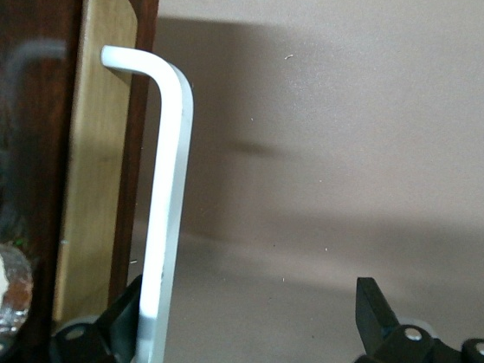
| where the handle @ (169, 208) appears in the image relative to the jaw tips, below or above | above |
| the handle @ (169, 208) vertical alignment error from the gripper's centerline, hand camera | 5.0 centimetres up |
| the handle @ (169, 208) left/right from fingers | 2.7 centimetres left |
